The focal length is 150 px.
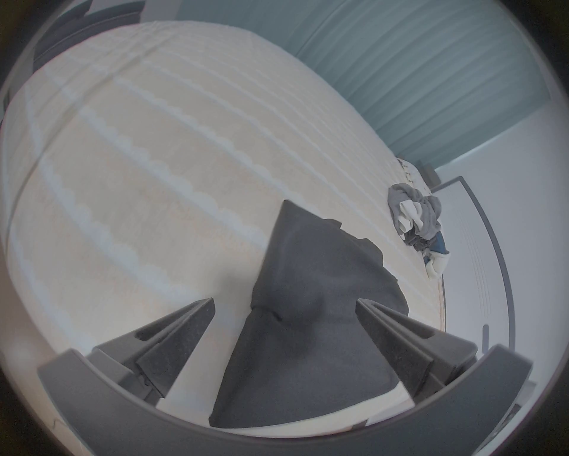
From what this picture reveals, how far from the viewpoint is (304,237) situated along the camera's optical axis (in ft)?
0.528

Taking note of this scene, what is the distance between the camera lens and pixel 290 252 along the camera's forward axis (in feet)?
0.475

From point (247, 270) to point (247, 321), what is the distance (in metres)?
0.044

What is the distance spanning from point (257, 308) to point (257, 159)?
0.168 meters

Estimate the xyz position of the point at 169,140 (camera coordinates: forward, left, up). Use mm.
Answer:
(128, 124, 94)

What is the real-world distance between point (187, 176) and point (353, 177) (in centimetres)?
32.7

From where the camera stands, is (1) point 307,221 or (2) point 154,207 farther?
(1) point 307,221

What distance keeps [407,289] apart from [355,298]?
11.86 inches

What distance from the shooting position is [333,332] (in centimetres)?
13.9

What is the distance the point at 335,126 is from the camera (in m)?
0.405

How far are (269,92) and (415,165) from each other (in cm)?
177.6

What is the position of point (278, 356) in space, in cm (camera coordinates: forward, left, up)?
(10.3, 0.5, -10.4)

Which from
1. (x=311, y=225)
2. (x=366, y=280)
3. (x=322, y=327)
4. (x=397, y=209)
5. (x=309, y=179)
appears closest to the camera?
(x=322, y=327)

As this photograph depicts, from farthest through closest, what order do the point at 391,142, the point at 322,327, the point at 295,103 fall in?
1. the point at 391,142
2. the point at 295,103
3. the point at 322,327

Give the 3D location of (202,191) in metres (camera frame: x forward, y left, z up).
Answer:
(0.135, 0.078, 0.036)

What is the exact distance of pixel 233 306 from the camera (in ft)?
0.384

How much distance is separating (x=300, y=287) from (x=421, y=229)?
0.427 metres

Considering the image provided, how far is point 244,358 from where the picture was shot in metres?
0.092

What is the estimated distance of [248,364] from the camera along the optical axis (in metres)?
0.090

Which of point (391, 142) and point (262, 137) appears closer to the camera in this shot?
point (262, 137)

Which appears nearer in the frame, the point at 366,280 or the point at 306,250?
the point at 306,250

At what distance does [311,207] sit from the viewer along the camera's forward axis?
0.210 metres

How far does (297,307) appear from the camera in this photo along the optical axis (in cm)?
12.5
